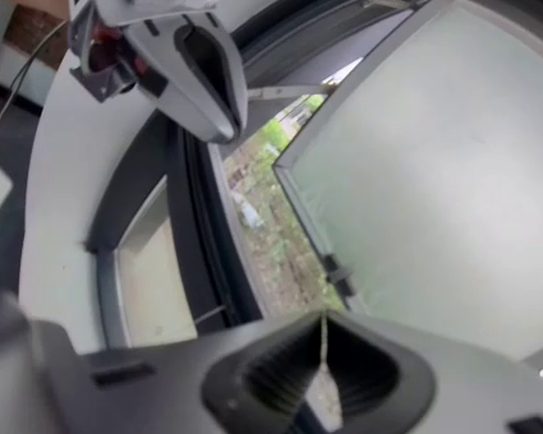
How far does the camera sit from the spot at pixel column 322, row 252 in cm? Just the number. 47.3
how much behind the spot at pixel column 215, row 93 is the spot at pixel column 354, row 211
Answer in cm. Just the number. 31.3
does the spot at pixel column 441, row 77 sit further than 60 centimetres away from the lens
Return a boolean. False
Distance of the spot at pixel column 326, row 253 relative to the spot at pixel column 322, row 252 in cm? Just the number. 1.0
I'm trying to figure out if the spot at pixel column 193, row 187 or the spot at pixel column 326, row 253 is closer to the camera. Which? spot at pixel column 193, row 187
